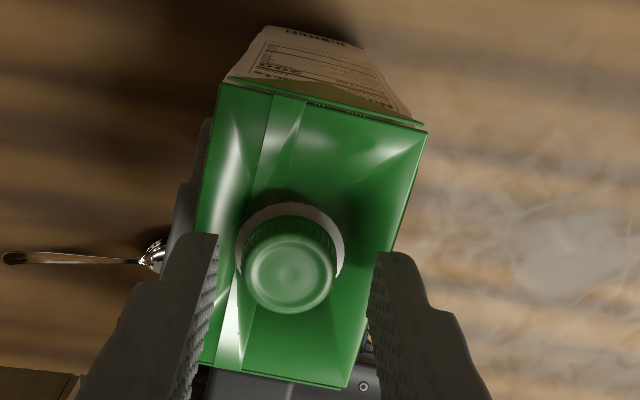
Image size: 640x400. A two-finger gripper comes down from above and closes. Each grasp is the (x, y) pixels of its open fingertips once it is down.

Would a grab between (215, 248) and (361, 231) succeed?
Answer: Yes

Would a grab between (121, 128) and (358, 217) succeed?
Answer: No

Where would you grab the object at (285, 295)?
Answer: [[204, 251], [372, 257]]

